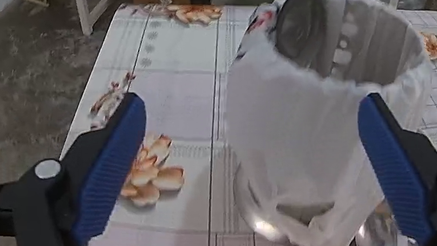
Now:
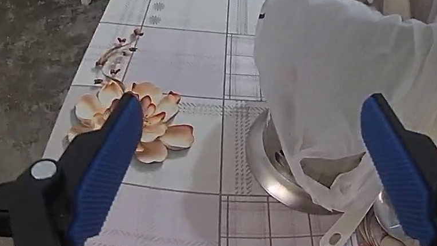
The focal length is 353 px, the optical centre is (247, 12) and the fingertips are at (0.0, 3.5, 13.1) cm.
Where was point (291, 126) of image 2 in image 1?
[265, 176]
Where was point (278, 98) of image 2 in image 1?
[250, 153]
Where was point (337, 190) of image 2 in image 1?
[316, 228]
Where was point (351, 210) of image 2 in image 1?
out of view
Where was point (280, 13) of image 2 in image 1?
[241, 83]
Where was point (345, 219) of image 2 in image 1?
out of view
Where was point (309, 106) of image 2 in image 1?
[277, 161]
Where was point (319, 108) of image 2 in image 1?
[282, 167]
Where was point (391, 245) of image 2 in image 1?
out of view
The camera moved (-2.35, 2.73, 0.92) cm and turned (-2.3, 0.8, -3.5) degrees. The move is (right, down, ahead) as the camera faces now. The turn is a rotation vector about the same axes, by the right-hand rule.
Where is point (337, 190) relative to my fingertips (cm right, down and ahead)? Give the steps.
In image 1: (316, 228)
Lens distortion: too large to triangulate
Depth by eye ≈ 19.2 cm
Right of the camera ≈ 5.5 cm
Down from the camera ≈ 10.9 cm
Offset = (right, down, depth) − fingertips = (5.5, 10.9, 19.2) − (0.0, 3.5, 13.1) = (5.5, 7.4, 6.1) cm
Would the fingertips close on that exact spot? no
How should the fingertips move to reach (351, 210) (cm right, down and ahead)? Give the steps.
In image 1: out of view, so can't triangulate
Depth by eye ≈ 20.7 cm
Right of the camera ≈ 7.1 cm
Down from the camera ≈ 13.6 cm
Offset = (right, down, depth) − fingertips = (7.1, 13.6, 20.7) − (0.0, 3.5, 13.1) = (7.1, 10.1, 7.6) cm
Would the fingertips close on that exact spot? no
